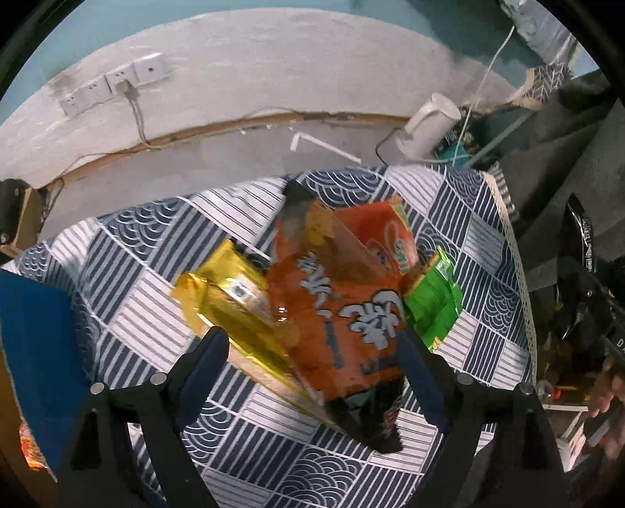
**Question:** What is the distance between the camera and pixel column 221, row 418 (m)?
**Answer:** 0.173 metres

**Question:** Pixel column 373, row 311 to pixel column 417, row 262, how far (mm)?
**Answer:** 128 millimetres

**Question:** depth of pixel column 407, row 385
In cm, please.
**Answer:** 22.5 centimetres

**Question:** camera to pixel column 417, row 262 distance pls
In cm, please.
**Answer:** 23.3 centimetres

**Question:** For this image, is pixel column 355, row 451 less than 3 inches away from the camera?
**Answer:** no

